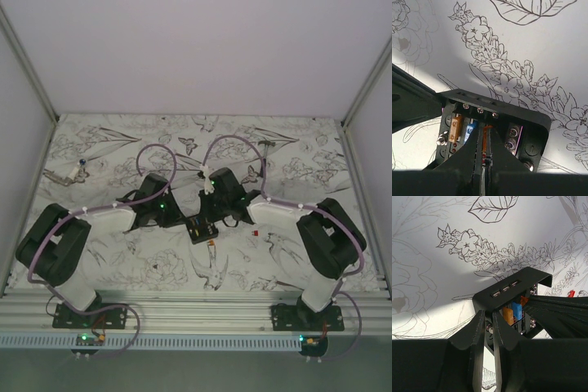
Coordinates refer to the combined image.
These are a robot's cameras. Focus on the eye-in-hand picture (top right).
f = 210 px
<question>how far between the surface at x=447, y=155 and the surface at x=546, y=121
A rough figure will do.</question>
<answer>I get 8 cm.</answer>
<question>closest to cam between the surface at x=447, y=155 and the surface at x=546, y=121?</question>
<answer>Going with the surface at x=546, y=121.</answer>
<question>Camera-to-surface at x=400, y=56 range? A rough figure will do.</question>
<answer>It's roughly 20 cm from the lens.</answer>
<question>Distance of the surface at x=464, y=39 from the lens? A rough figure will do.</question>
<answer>It's roughly 18 cm from the lens.</answer>
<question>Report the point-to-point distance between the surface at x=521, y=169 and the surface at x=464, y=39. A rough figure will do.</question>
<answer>Estimated: 13 cm.</answer>
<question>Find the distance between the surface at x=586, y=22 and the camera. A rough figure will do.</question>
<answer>Roughly 15 cm.</answer>
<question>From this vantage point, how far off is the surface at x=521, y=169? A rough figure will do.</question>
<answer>8 cm, roughly.</answer>
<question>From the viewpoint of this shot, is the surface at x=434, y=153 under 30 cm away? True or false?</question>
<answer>true</answer>
